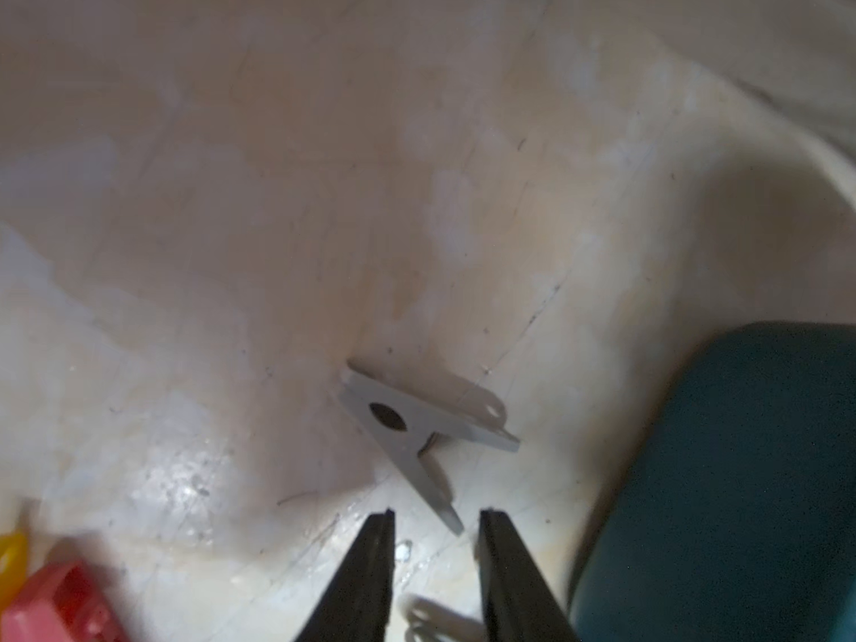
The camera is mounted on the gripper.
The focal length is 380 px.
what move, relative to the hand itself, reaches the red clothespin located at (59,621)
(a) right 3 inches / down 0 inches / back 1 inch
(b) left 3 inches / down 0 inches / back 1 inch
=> b
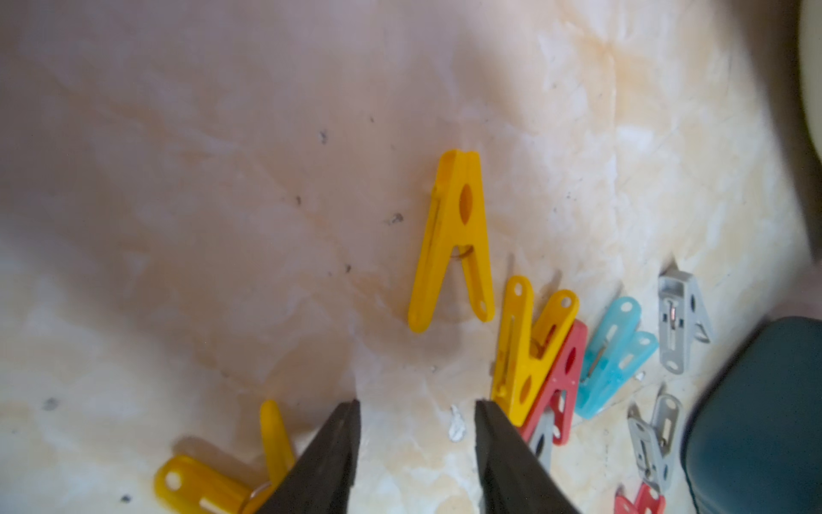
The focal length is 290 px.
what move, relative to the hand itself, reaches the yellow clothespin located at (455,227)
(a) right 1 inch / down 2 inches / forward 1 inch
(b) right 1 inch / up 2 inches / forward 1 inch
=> b
